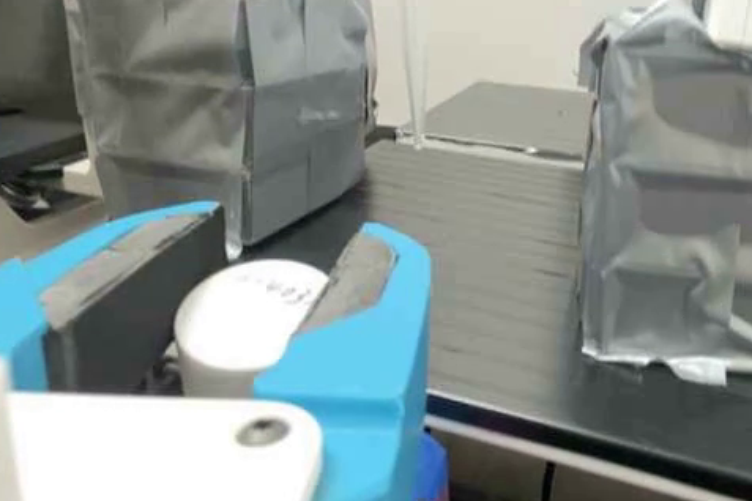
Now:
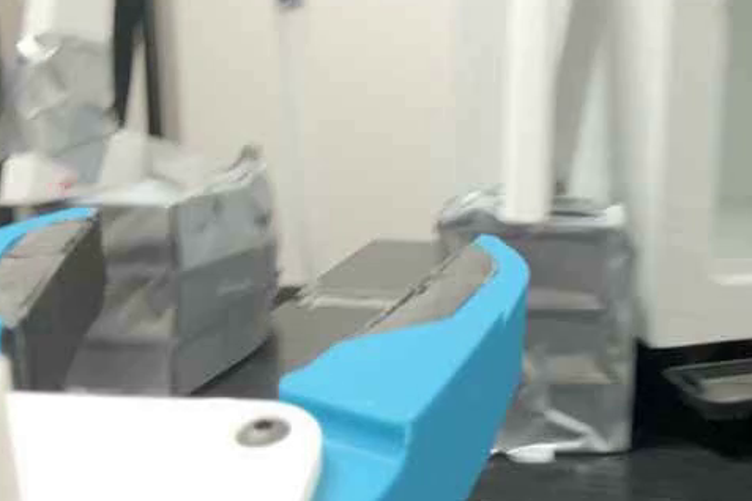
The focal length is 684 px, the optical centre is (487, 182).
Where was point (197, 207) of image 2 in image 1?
[277, 4]
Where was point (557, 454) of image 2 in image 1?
[731, 374]
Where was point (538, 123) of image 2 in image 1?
out of view
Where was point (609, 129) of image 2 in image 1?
out of view
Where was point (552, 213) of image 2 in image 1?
out of view
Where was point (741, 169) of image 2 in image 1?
out of view
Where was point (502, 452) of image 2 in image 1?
[660, 362]
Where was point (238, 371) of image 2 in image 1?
[324, 216]
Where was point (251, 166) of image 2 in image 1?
out of view
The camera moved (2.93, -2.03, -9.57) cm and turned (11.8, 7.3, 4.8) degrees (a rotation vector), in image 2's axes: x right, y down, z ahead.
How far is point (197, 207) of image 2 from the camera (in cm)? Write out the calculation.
In image 1: (277, 4)
Lens distortion: small
Corrected for the turn = (277, 4) rotated by (-11.8, -7.3, -4.8) degrees = (176, 166)
Parallax in y = 166 - 207 = -41 px
Pixels from centre = 166 - 182 = -16 px
Depth = (focal length × move down - pixels from centre × move ahead) / parallax = (684 × (-2.03) - (-16) × (-9.57)) / (-41) = (-1388.52 - 153.12) / (-41) = -1541.64 / (-41) = 37.6 cm
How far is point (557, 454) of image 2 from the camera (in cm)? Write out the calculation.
In image 1: (731, 374)
Lens distortion: small
Corrected for the turn = (731, 374) rotated by (-11.8, -7.3, -4.8) degrees = (673, 507)
Parallax in x = 673 - 557 = 116 px
Pixels from centre = 673 - 487 = 186 px
Depth = (focal length × move right - pixels from centre × move ahead) / parallax = (684 × 2.93 - 186 × (-9.57)) / 116 = (2004.12 - (-1780.02)) / 116 = 3784.14 / 116 = 32.6 cm
